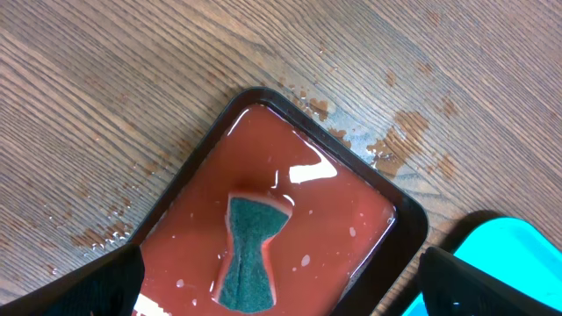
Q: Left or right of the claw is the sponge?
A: Left
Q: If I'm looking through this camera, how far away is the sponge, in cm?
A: 22.2cm
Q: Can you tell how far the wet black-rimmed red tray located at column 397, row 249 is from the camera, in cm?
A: 25.2cm
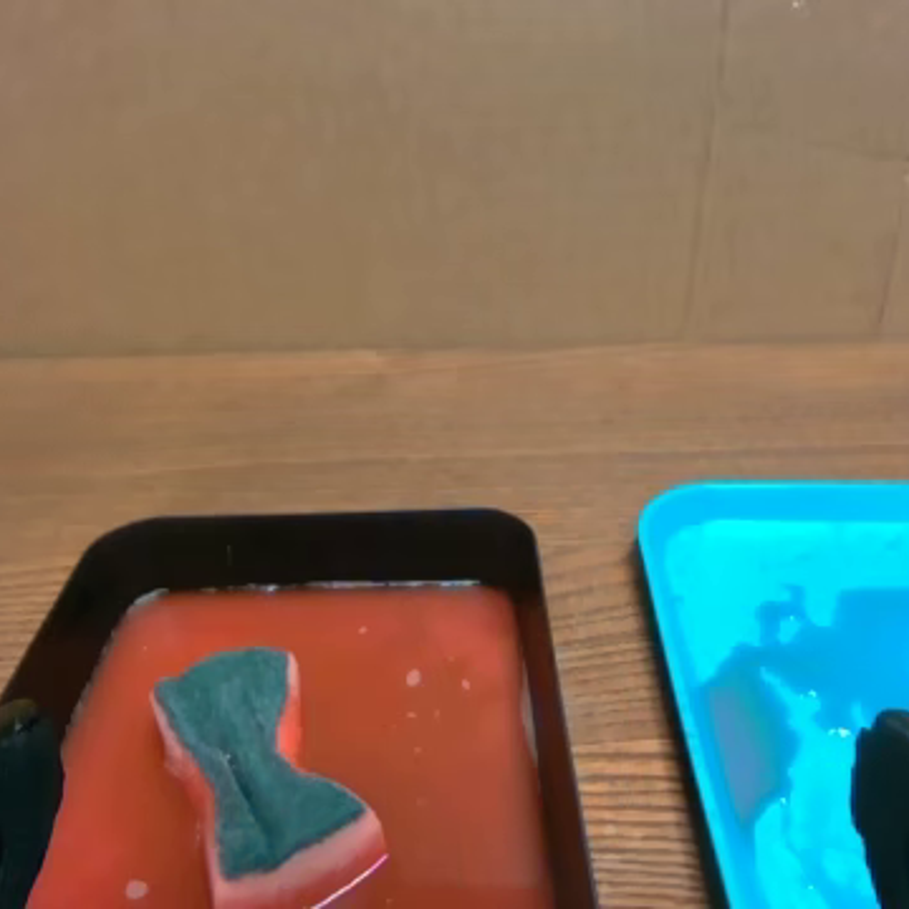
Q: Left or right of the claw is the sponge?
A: Left
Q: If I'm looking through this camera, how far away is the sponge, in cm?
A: 23.7cm
